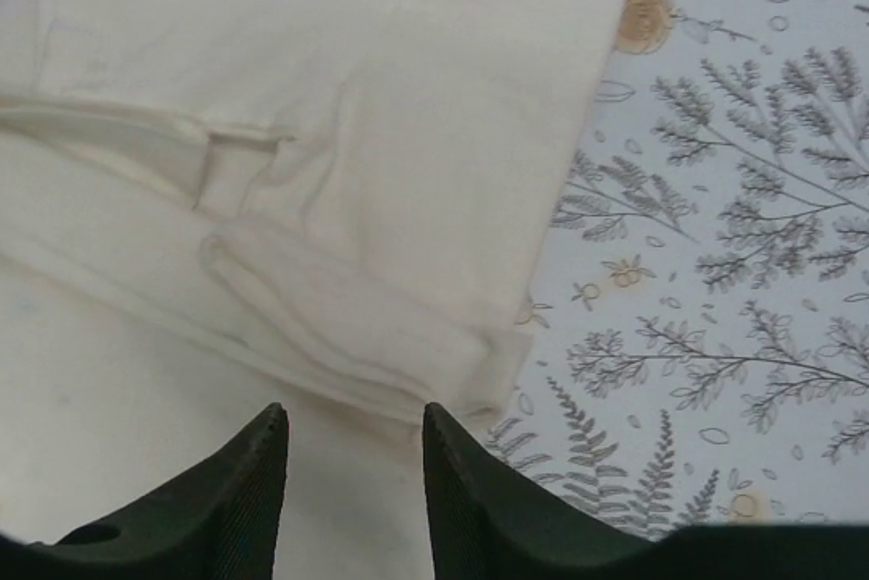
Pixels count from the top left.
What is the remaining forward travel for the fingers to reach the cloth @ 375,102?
142 millimetres.
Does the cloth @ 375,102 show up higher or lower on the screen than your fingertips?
Higher.
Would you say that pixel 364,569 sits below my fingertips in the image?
Yes.
